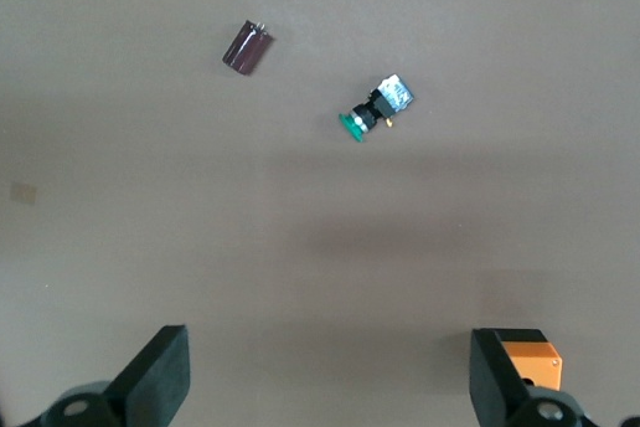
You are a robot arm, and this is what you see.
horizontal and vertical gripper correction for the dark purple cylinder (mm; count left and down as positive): 103, -151
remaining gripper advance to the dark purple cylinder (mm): 358
